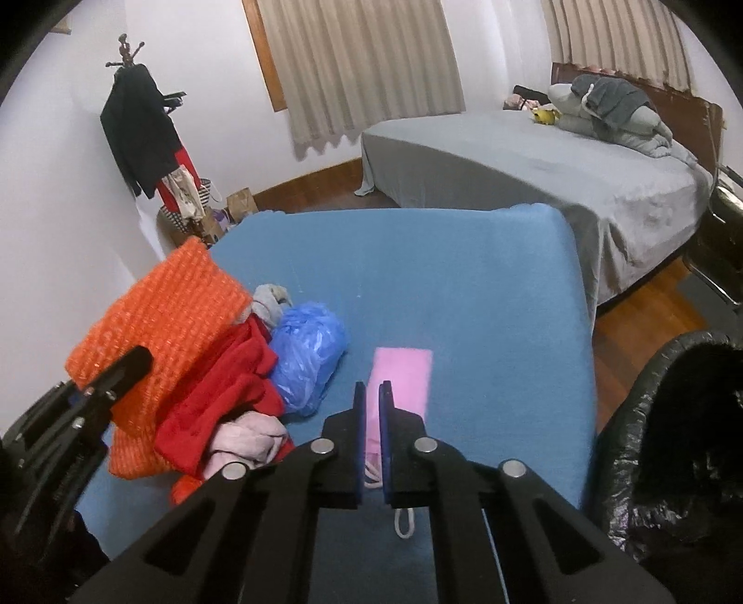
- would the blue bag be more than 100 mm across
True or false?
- false
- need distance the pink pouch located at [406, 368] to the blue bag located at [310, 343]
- ~66 mm
